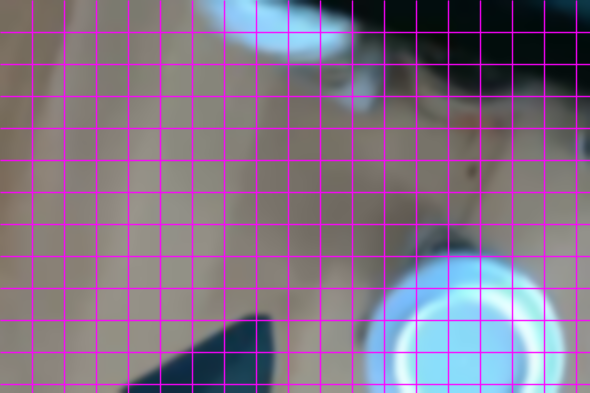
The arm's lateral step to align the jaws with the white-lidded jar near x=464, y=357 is 0.4 inches right.
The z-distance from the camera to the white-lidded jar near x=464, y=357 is 5.2 inches.
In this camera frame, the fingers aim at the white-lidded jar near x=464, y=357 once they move down.
